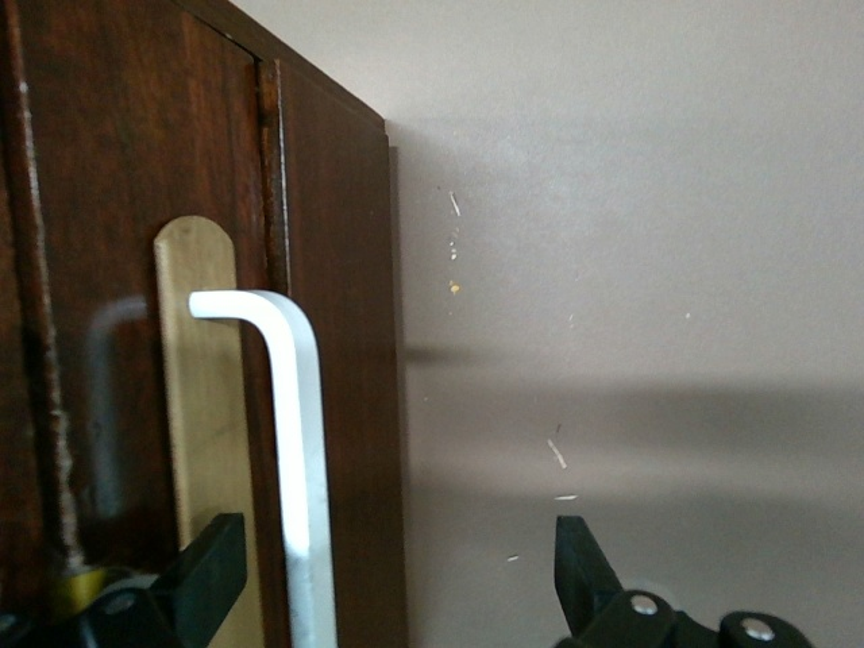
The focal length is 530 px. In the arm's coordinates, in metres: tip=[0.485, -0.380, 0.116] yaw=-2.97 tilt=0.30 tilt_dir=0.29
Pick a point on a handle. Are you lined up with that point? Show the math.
Handle: pixel (280, 320)
Spot straight below the gripper: (484, 417)
Error right in the image ≈ -0.022 m
Error up in the image ≈ 0.069 m
Image right, in the arm's axes = (cos(yaw), sin(yaw)) = (cos(-2.97), sin(-2.97)) = (-0.985, -0.171)
Image up, in the arm's axes = (-sin(yaw), cos(yaw)) = (0.171, -0.985)
Move = error right · image right + error up · image up = -0.022 · (-0.985, -0.171) + 0.069 · (0.171, -0.985) = (0.033, -0.064) m
New position = tip + move = (0.485, -0.380) + (0.033, -0.064) = (0.518, -0.444) m
Distance to move = √(0.033² + (-0.064)²) = 0.072 m
Lined up (within 0.02 m)? 0.072 ≥ 0.02, so no
